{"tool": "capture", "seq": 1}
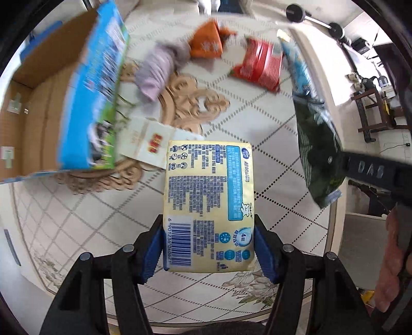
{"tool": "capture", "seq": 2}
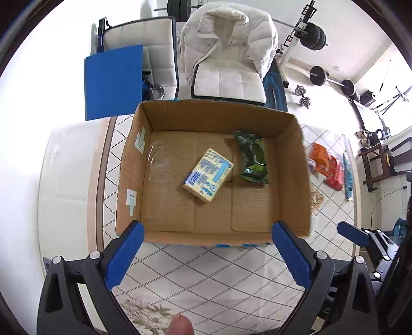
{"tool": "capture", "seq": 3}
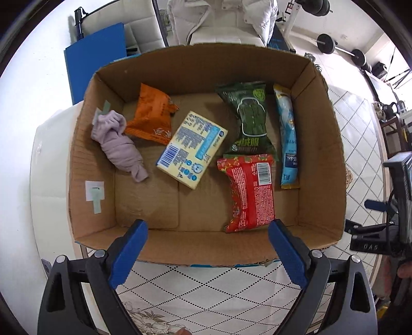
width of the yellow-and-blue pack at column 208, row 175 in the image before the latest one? approx. 6.3 cm
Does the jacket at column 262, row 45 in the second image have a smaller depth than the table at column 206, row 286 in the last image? no
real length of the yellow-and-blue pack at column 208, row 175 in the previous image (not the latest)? approx. 9.7 cm
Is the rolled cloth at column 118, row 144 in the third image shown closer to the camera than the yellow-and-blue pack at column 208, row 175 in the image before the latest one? yes
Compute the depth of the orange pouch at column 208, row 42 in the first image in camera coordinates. approx. 17.1 cm
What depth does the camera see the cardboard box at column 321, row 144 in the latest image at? approx. 17.2 cm
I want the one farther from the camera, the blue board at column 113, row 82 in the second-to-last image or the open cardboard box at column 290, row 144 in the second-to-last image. the blue board
